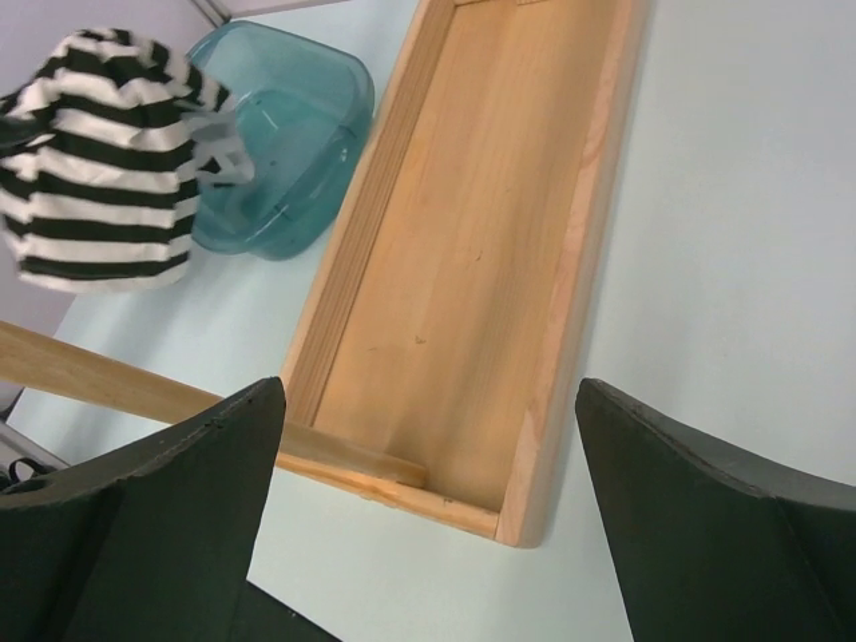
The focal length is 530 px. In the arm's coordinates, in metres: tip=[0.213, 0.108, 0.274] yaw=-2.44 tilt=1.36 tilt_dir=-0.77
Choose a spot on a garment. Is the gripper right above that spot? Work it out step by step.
Garment: at (99, 194)
Going straight down, the gripper lands at: (588, 496)
Error right in the picture ≈ -0.339 m
Error up in the picture ≈ 0.238 m
Picture right, in the arm's axes = (cos(yaw), sin(yaw)) = (cos(-2.44), sin(-2.44)) = (-0.764, -0.645)
Picture up, in the arm's axes = (-sin(yaw), cos(yaw)) = (0.645, -0.764)
Move = error right × picture right + error up × picture up = -0.339 × (-0.764, -0.645) + 0.238 × (0.645, -0.764) = (0.413, 0.037) m
Goal = tip + move = (0.213, 0.108) + (0.413, 0.037) = (0.626, 0.145) m
Distance to move = √(0.413² + 0.037²) = 0.415 m
Lined up (within 0.02 m)? 0.415 ≥ 0.02, so no
